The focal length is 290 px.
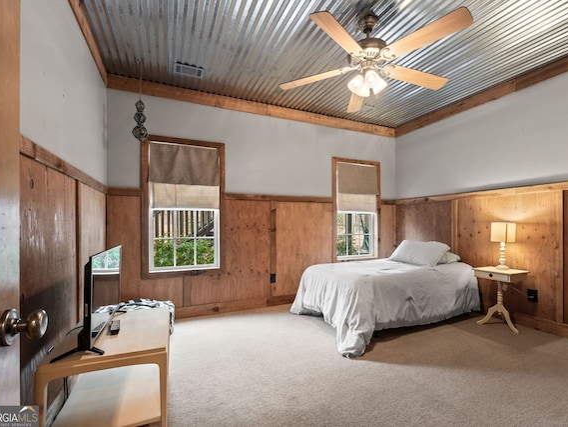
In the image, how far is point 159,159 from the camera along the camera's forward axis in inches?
154

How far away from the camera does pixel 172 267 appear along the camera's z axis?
3992mm

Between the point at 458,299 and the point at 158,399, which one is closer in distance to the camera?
the point at 158,399

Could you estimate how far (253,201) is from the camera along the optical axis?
14.4 feet

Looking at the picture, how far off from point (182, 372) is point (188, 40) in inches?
122

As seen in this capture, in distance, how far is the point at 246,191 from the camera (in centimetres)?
436

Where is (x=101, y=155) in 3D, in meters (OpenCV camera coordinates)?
(-2.09, -0.66, 3.42)

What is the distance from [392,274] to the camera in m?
3.28

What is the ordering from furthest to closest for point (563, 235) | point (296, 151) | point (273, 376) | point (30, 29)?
point (296, 151), point (563, 235), point (273, 376), point (30, 29)

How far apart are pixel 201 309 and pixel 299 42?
3.47 metres

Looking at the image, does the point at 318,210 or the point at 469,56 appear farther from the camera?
the point at 318,210

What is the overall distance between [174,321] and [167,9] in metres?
3.34

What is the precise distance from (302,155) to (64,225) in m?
3.39

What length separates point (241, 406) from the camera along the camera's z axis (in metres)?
2.02

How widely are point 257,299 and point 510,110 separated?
4320mm

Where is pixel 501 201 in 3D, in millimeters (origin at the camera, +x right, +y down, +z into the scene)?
(2871, -158, 3726)

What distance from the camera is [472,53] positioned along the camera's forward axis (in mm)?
3075

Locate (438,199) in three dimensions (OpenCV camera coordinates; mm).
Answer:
(2525, -227, 4642)

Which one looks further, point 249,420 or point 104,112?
point 104,112

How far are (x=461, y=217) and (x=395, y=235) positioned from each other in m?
1.36

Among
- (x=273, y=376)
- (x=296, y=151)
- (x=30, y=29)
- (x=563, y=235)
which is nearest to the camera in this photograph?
(x=30, y=29)

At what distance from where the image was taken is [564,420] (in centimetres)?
178

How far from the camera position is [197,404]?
205cm
